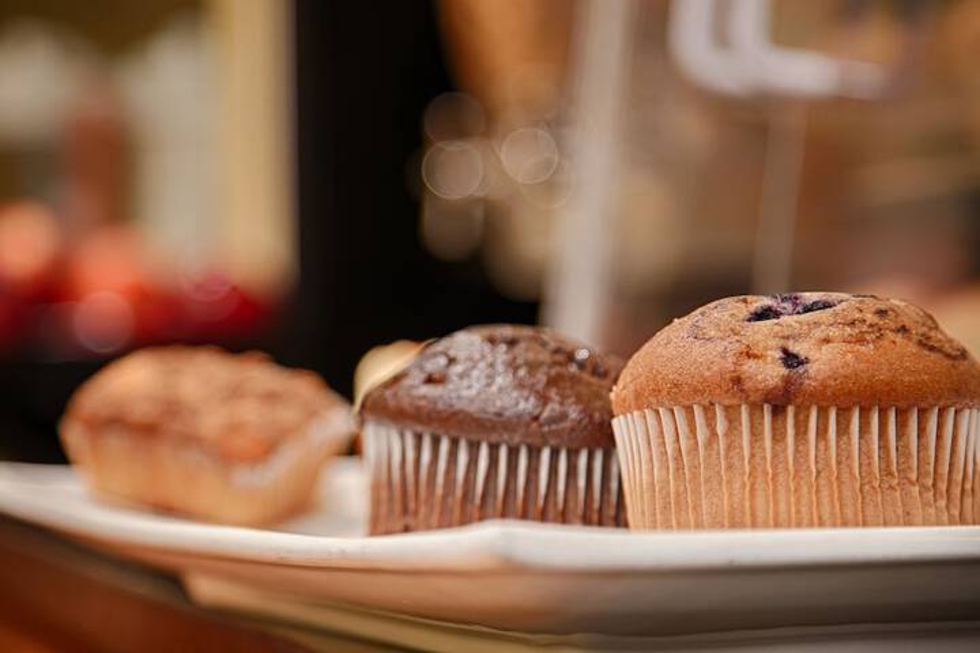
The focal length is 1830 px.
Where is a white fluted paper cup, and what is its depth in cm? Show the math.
Location: (485, 482)
Edges: (370, 474), (621, 493)
Span in the image = √((621 − 370)² + (493 − 474)²) = 252 px
True span ≈ 6.7 cm
Depth = focal length × true span ÷ span in the image = 1830 × 6.7 ÷ 252 = 48.7 cm
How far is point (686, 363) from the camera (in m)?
0.425
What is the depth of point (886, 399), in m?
0.415
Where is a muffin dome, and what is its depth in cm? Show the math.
Location: (502, 388)
Edges: (374, 388), (609, 391)
Span in the image = √((609 − 374)² + (391 − 388)²) = 235 px
True span ≈ 6.2 cm
Depth = focal length × true span ÷ span in the image = 1830 × 6.2 ÷ 235 = 48.3 cm
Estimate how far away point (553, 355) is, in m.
0.489
